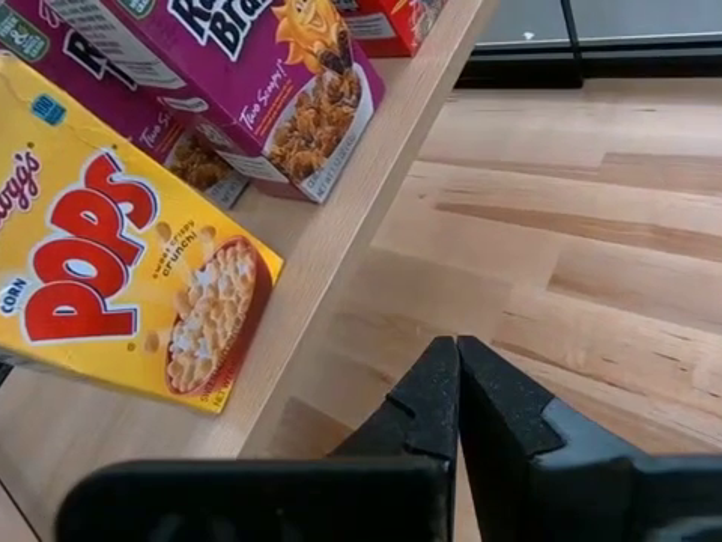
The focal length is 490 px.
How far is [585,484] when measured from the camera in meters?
0.042

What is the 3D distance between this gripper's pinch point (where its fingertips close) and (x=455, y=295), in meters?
0.245

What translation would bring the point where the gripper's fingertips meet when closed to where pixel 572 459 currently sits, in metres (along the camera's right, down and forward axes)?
(0.002, 0.003, -0.053)

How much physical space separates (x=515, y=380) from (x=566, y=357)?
0.234m

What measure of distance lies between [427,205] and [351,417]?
17.8cm

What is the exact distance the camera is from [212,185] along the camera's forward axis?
0.261 m

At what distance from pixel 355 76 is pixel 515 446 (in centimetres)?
20.6

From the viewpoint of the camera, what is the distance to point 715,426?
230 millimetres

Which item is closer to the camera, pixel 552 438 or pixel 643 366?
pixel 552 438

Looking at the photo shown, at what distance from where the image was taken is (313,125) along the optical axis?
0.219 meters

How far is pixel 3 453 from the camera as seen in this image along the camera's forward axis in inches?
10.88

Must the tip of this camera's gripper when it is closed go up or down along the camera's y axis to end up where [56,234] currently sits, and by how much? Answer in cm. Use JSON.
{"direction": "up", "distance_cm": 3.0}

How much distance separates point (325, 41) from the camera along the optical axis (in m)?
0.214

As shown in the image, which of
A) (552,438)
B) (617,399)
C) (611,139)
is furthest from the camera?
(611,139)

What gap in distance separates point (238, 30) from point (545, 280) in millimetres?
234

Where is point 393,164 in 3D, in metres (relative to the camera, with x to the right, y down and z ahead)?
(0.015, -0.049, 0.224)

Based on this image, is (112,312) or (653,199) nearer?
(112,312)

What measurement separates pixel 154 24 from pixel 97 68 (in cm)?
6.4

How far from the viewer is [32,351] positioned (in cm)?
15.1

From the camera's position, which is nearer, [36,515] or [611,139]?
[36,515]

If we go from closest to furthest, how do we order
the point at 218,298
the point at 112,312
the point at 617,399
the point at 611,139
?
1. the point at 112,312
2. the point at 218,298
3. the point at 617,399
4. the point at 611,139

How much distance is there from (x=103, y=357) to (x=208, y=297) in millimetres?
42

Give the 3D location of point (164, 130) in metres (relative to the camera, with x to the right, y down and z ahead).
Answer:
(-0.090, -0.065, 0.236)

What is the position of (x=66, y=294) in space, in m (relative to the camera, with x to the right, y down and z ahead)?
(-0.089, 0.007, 0.158)

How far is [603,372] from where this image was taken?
27.1cm

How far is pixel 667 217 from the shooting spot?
0.290 m

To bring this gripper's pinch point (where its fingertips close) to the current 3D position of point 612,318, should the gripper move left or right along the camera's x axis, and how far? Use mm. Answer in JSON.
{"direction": "right", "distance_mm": 131}
